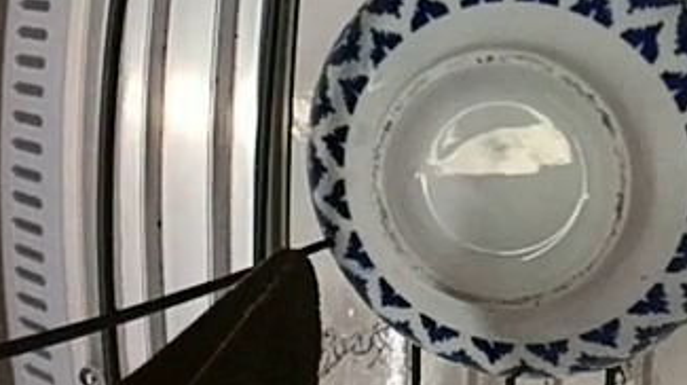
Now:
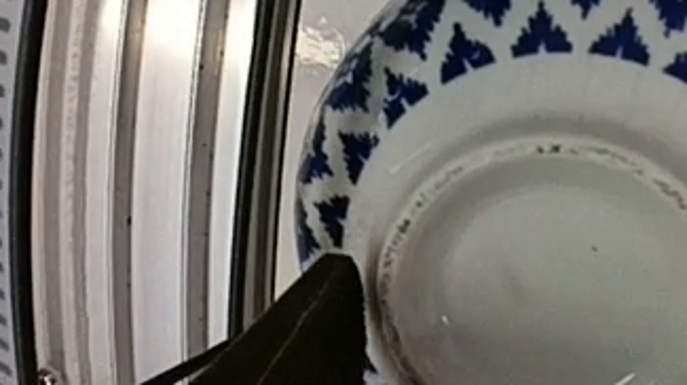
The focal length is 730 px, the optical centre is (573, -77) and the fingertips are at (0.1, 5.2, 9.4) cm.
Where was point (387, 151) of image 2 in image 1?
[374, 81]
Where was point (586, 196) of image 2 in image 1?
[515, 95]
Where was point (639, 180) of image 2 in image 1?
[549, 77]
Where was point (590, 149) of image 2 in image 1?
[514, 56]
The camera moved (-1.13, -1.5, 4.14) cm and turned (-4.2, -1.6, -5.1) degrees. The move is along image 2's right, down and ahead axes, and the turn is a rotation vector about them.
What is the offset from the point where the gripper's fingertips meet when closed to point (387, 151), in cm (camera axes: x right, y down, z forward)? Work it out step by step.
Match in image 1: (374, 81)
Lens distortion: significant, but it mostly cancels in the depth
With the camera's turn undone = (374, 81) rotated by (4.2, 1.6, 5.1) degrees = (387, 8)
Shift in y = 8 − 151 = -143 px
Pixels from centre = 8 − (-77) = 85 px
Depth = (focal length × move down − pixels from centre × move ahead) ÷ shift = (730 × (-1.5) − 85 × 4.14) ÷ (-143) = (-1095 − 351.9) ÷ (-143) = -1446.9 ÷ (-143) = 10.1 cm
Right of the camera ≈ -2.7 cm
Down from the camera ≈ 3.3 cm
From the fingertips = (right, down, depth) − fingertips = (-2.7, 3.3, 10.1) − (0.1, 5.2, 9.4) = (-2.8, -1.9, 0.7) cm
Between the fingers? maybe
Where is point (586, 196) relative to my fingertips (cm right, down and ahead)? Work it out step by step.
Match in image 1: (515, 95)
Lens distortion: small
With the camera's turn undone = (515, 95) rotated by (4.2, 1.6, 5.1) degrees = (524, 34)
Shift in y = 34 − 196 = -162 px
Pixels from centre = 34 − (-77) = 111 px
Depth = (focal length × move down − pixels from centre × move ahead) ÷ shift = (730 × (-1.5) − 111 × 4.14) ÷ (-162) = (-1095 − 459.54) ÷ (-162) = -1554.54 ÷ (-162) = 9.6 cm
Right of the camera ≈ 0.2 cm
Down from the camera ≈ 3.8 cm
From the fingertips = (right, down, depth) − fingertips = (0.2, 3.8, 9.6) − (0.1, 5.2, 9.4) = (0.1, -1.4, 0.2) cm
Between the fingers? maybe
